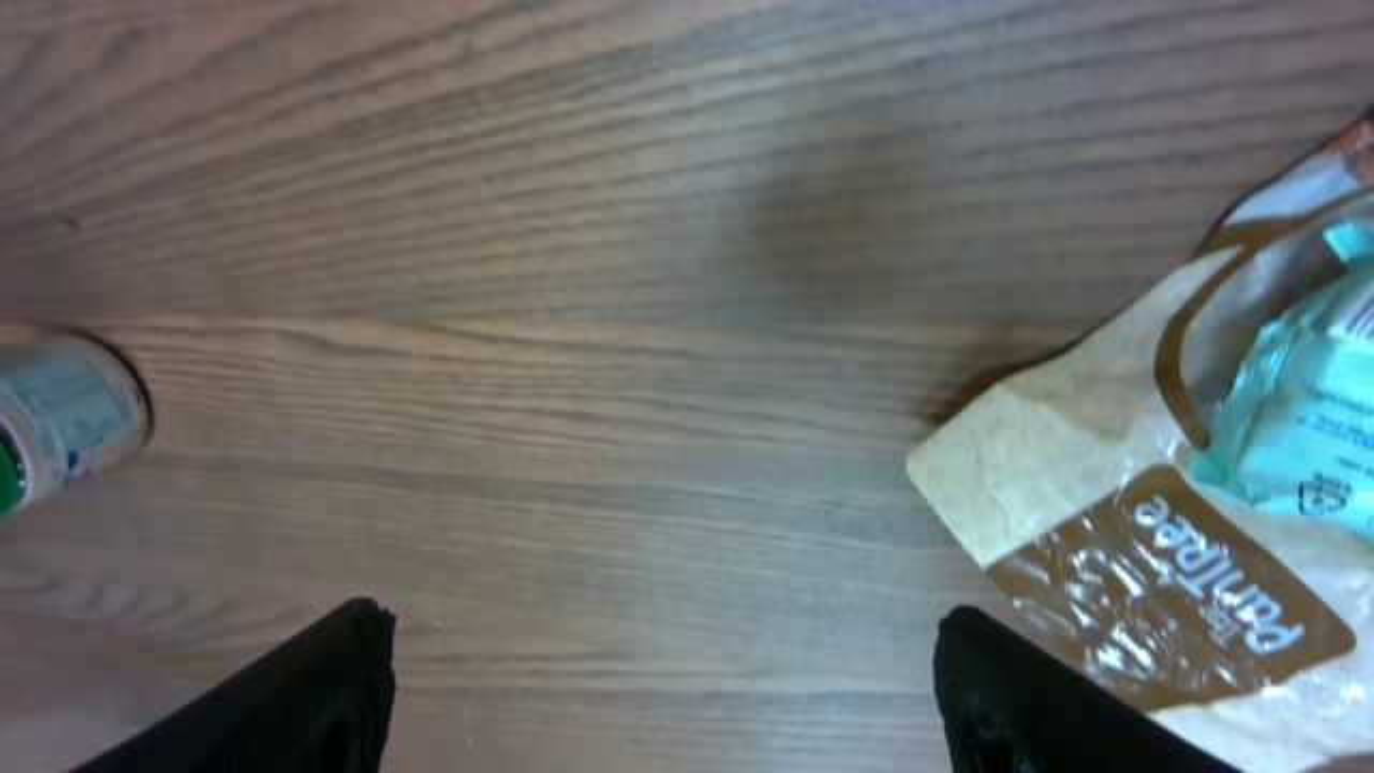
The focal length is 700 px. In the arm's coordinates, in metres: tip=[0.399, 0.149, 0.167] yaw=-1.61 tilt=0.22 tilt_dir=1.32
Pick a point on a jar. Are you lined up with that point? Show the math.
Jar: pixel (74, 404)
Going straight down, the gripper lands at: (784, 305)
Offset right in the image ≈ -0.311 m
Offset up in the image ≈ -0.057 m
Image right, in the arm's axes = (cos(yaw), sin(yaw)) = (cos(-1.61), sin(-1.61)) = (-0.039, -0.999)
Image up, in the arm's axes = (-sin(yaw), cos(yaw)) = (0.999, -0.039)
Move = offset right · image right + offset up · image up = -0.311 · (-0.039, -0.999) + (-0.057) · (0.999, -0.039) = (-0.045, 0.313) m
Target = tip + move = (0.399, 0.149) + (-0.045, 0.313) = (0.354, 0.462) m
Distance to move = √((-0.045)² + 0.313²) = 0.316 m
Lined up (within 0.02 m)? 0.316 ≥ 0.02, so no
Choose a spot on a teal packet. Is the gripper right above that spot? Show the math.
Teal packet: pixel (1284, 460)
Going straight down, the gripper lands at: (784, 305)
Offset right in the image ≈ 0.134 m
Offset up in the image ≈ -0.017 m
Image right, in the arm's axes = (cos(yaw), sin(yaw)) = (cos(-1.61), sin(-1.61)) = (-0.039, -0.999)
Image up, in the arm's axes = (-sin(yaw), cos(yaw)) = (0.999, -0.039)
Move = offset right · image right + offset up · image up = 0.134 · (-0.039, -0.999) + (-0.017) · (0.999, -0.039) = (-0.022, -0.133) m
Target = tip + move = (0.399, 0.149) + (-0.022, -0.133) = (0.377, 0.016) m
Distance to move = √((-0.022)² + (-0.133)²) = 0.135 m
Lined up (within 0.02 m)? 0.135 ≥ 0.02, so no
